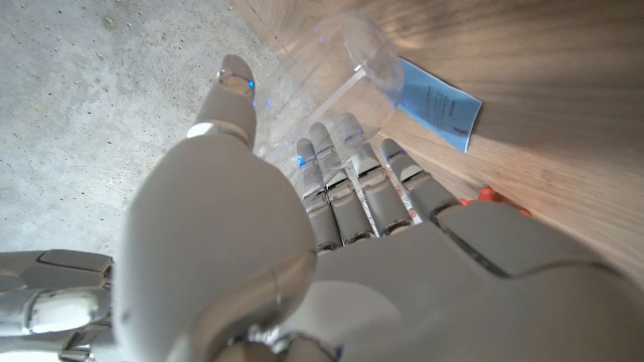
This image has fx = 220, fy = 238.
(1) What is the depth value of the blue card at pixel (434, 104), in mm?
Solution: Around 164 millimeters.
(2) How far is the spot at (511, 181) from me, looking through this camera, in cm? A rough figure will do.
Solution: Roughly 17 centimeters.
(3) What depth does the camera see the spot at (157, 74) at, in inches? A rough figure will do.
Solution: 25 inches.
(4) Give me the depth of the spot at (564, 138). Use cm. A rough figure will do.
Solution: 11 centimeters or so.
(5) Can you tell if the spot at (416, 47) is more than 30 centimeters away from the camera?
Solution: No.
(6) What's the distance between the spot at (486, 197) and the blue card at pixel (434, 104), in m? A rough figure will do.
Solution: It comes to 0.10 meters.
